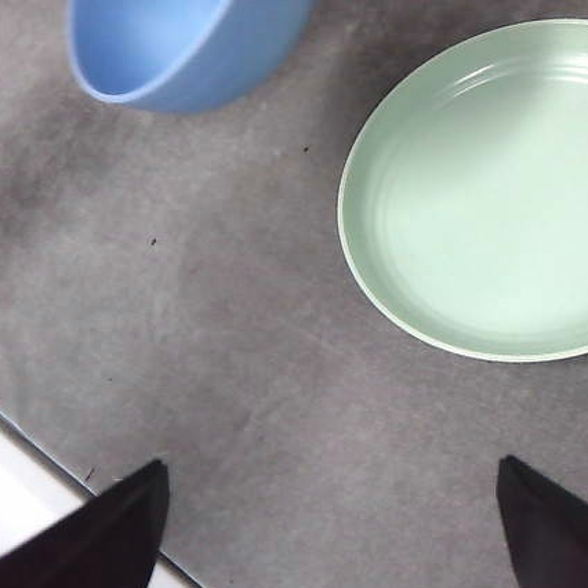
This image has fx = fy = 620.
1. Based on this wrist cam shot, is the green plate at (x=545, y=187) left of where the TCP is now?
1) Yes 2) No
2
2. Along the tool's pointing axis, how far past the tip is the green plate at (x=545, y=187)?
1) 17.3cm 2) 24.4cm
2
